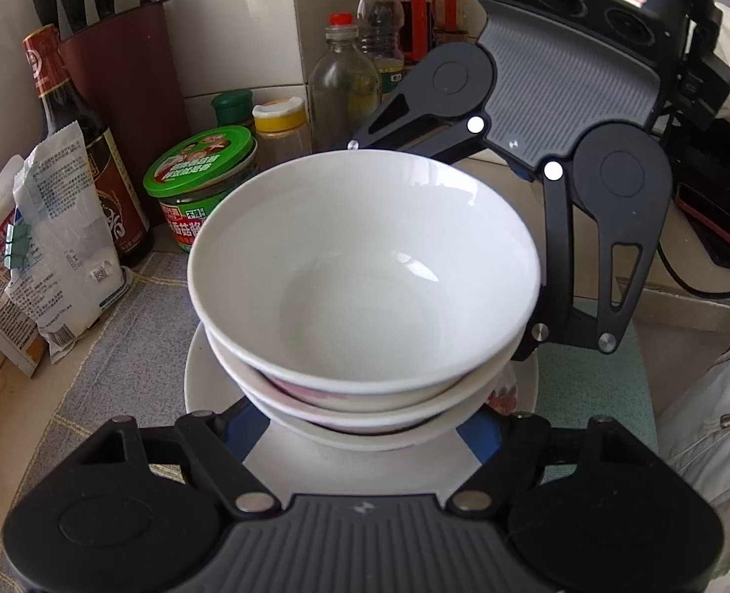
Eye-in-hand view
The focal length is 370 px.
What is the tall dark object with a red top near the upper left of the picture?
It is a dark bottle with a label, probably holding a sauce.
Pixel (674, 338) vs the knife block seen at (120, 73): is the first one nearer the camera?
no
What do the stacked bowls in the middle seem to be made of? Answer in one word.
Ceramic
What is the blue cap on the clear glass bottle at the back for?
The cap is red, not blue.
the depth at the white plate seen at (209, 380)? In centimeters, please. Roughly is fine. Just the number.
18
